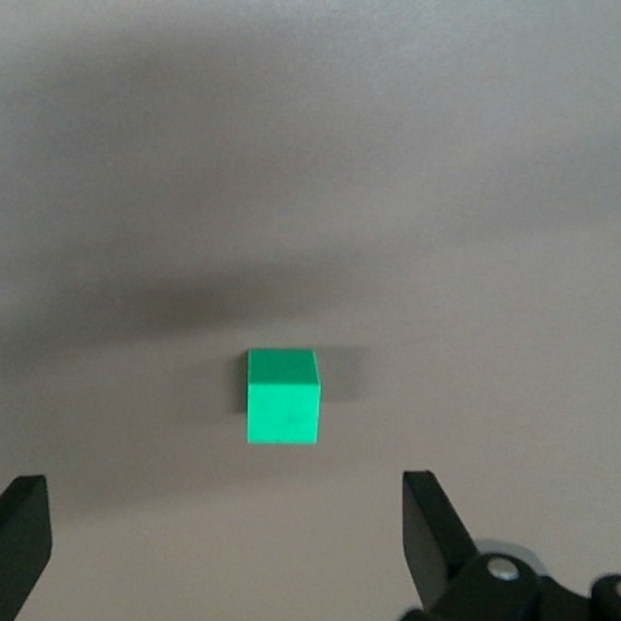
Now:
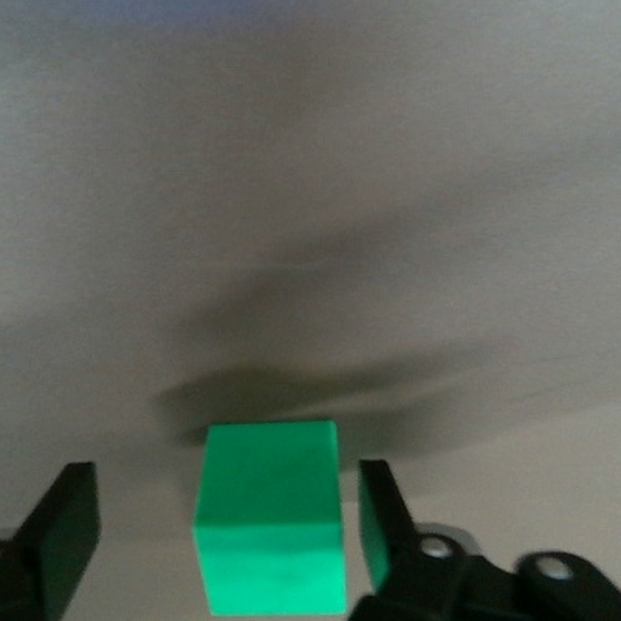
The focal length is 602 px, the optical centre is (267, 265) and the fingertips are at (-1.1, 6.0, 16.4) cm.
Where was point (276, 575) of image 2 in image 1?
[285, 416]
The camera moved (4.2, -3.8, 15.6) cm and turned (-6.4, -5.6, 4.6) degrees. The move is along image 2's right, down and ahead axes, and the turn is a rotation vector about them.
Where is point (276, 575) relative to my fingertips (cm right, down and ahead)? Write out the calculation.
Match in image 1: (285, 416)
Lens distortion: small
Without the rotation = (285, 416) rotated by (6.4, 5.6, -4.6) degrees = (353, 343)
Disparity in y = 343 - 575 = -232 px
Pixels from centre = 343 - 265 = 78 px
Depth = (focal length * move down - pixels from centre * move ahead) / disparity = (602 * (-3.8) - 78 * 15.6) / (-232) = (-2287.6 - 1216.8) / (-232) = -3504.4 / (-232) = 15.1 cm
Right of the camera = (x - centre x) * depth / focal length = (276 - 267) * 15.1 / 602 = 0.2 cm
Down from the camera = (y - centre y) * depth / focal length = (575 - 265) * 15.1 / 602 = 7.8 cm
Offset = (right, down, depth) - fingertips = (0.2, 7.8, 15.1) - (-1.1, 6.0, 16.4) = (1.3, 1.8, -1.3) cm
If I closed now, would that point be between the fingertips? maybe
